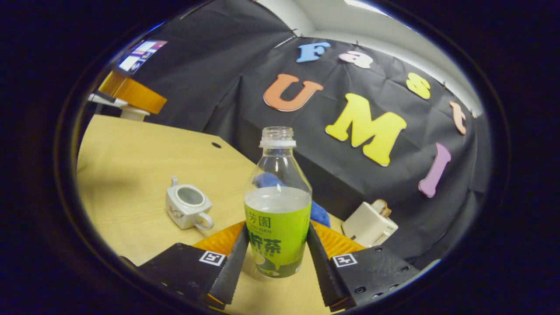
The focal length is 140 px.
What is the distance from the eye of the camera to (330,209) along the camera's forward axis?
0.661 metres

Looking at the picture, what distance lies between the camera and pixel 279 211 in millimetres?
103

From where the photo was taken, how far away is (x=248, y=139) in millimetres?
867

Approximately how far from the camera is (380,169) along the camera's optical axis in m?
0.560

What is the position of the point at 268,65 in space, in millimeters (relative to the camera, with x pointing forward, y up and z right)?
(823, 912, -71)

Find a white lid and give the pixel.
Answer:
(133,114)

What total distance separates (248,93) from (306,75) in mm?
419

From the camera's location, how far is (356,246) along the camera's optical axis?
83 millimetres

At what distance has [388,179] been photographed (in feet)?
1.764

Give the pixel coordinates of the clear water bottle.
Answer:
(278, 227)

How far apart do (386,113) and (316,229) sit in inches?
31.16

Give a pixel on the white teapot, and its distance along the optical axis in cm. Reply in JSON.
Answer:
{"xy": [188, 206], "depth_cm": 16.7}

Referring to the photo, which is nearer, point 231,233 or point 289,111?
point 231,233

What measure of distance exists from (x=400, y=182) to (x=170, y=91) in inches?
61.54

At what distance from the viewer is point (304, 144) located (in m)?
0.733

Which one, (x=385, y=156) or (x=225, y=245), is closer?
(x=225, y=245)

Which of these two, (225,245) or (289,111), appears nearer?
(225,245)

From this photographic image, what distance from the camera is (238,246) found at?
0.095m

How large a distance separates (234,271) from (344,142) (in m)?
0.717

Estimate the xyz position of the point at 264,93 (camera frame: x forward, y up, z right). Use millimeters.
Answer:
(853, 593, -86)
